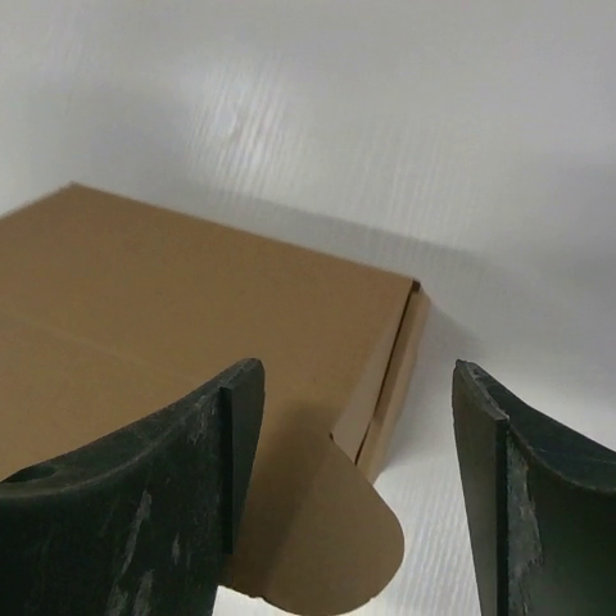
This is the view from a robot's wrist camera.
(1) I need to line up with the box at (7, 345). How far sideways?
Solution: Left 113 mm
